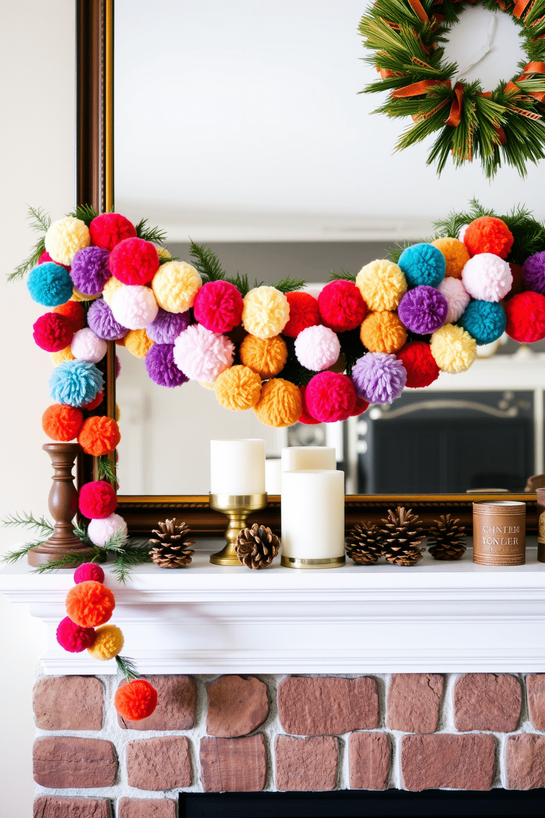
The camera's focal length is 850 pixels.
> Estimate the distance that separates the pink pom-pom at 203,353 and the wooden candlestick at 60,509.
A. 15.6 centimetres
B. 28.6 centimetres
B
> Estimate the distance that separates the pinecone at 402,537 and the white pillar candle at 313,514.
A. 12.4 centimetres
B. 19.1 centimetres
A
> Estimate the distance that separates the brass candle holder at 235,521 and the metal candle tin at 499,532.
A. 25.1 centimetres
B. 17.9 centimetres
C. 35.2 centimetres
C
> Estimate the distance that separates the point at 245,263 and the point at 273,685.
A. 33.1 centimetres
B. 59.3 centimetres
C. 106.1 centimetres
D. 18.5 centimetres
B
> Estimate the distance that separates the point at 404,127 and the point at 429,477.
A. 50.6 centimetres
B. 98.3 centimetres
A
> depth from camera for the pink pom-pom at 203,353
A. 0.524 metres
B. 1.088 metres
B
